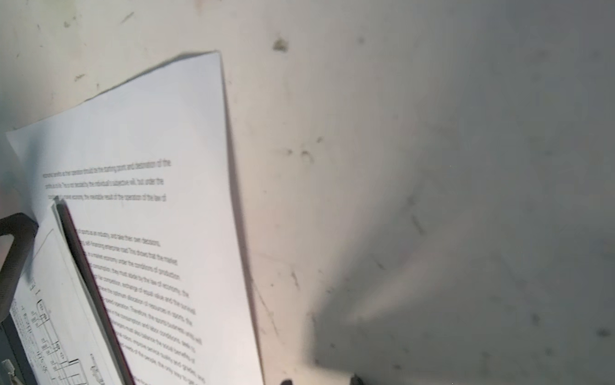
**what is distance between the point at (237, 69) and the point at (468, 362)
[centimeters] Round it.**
Roughly 10 cm

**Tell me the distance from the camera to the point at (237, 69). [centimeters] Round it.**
Roughly 10 cm

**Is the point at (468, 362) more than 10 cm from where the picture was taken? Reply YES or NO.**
NO

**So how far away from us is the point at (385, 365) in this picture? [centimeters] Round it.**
Roughly 8 cm

